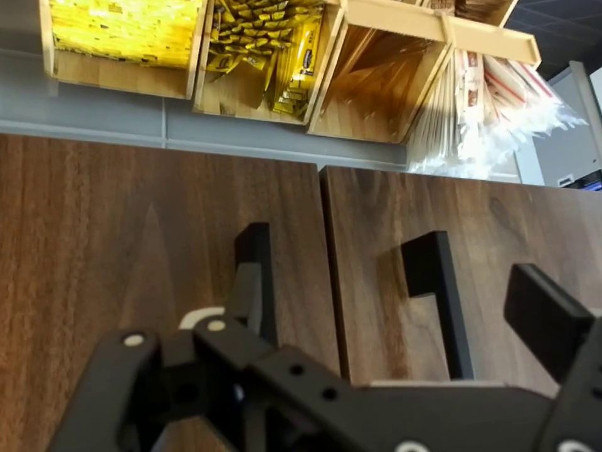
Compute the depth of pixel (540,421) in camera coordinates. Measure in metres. 0.083
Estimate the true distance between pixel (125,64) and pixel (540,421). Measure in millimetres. 608
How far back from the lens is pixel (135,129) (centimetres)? 59.5
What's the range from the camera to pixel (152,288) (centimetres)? 21.8
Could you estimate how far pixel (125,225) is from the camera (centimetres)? 22.3
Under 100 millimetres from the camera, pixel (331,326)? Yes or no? No
